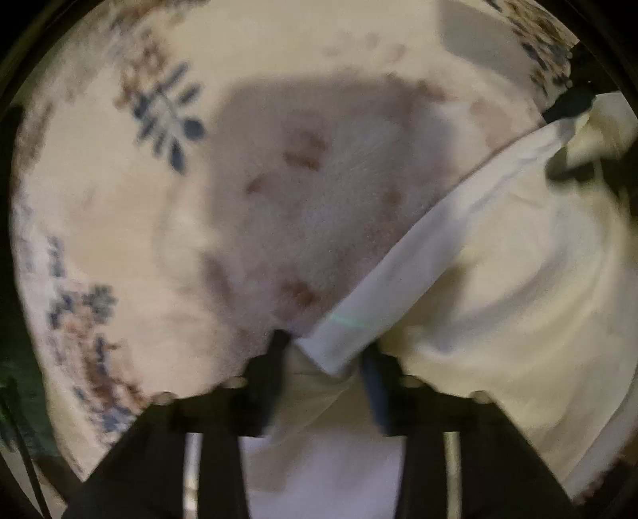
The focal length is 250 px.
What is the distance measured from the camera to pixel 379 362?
91 millimetres

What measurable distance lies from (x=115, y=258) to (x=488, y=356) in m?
0.232

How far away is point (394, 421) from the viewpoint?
0.065 meters

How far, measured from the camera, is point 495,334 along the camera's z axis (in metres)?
0.098

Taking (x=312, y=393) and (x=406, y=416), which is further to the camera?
(x=312, y=393)

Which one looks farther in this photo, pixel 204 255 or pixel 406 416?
pixel 204 255

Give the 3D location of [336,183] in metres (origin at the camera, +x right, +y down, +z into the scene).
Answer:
(0.007, -0.039, 0.103)

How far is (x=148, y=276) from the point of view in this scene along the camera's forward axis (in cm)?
12.0

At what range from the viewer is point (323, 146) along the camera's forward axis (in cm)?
10.2

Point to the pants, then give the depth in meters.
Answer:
[479,280], 0.098 meters

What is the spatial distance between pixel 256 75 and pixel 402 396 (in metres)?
0.166

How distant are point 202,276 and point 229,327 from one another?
30 millimetres

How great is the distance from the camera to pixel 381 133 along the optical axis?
0.098m

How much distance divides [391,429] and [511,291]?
0.089m

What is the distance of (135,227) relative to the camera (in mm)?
118

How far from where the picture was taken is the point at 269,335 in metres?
0.112

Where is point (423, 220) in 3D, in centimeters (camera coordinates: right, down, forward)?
(4.5, -2.2, 9.9)
